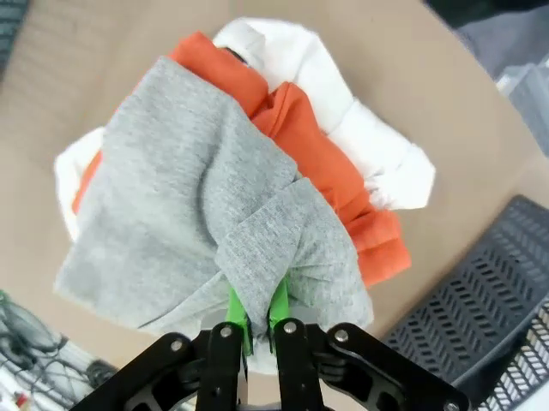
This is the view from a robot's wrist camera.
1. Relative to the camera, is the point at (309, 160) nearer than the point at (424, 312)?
yes
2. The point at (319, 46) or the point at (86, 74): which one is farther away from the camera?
the point at (86, 74)
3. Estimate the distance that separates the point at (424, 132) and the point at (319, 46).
13.3 centimeters
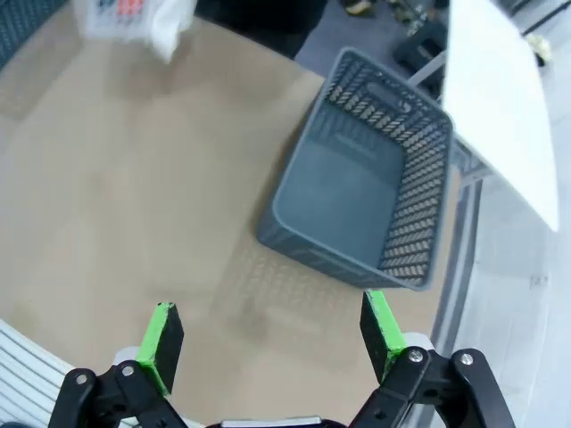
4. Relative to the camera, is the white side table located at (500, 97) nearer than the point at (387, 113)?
no
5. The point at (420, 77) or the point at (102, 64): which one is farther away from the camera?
the point at (420, 77)
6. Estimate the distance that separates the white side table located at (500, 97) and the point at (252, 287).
95.1 centimeters
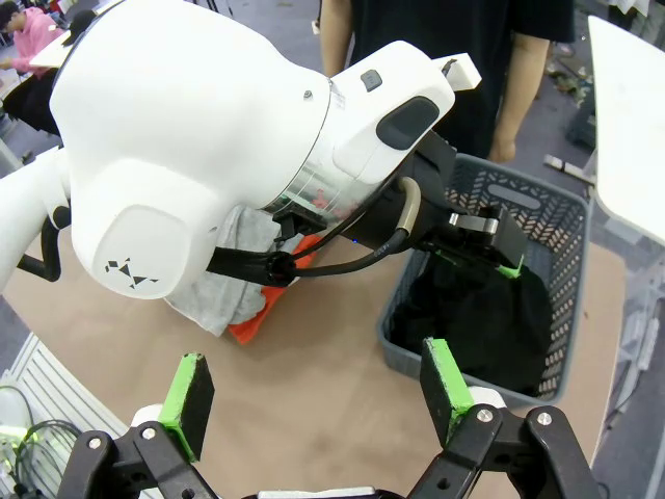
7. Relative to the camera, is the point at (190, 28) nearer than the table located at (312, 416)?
yes
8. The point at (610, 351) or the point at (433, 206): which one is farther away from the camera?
the point at (610, 351)
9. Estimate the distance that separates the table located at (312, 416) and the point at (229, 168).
40.1 centimeters
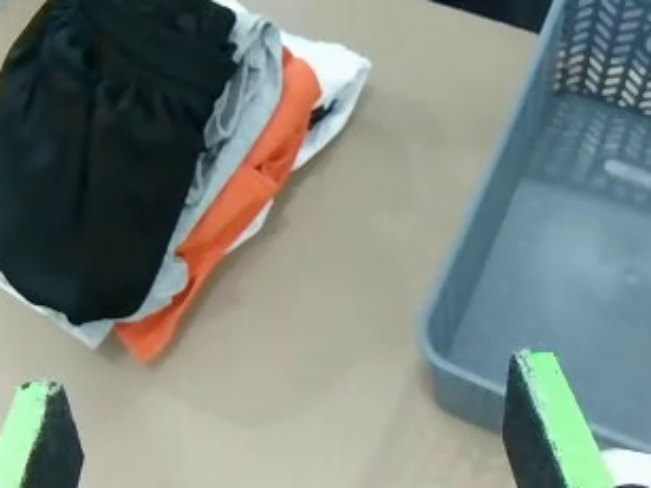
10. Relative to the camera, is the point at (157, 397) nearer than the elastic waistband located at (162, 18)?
no
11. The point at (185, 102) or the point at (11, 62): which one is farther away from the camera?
the point at (11, 62)
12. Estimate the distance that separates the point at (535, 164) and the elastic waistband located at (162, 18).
29.8 centimeters
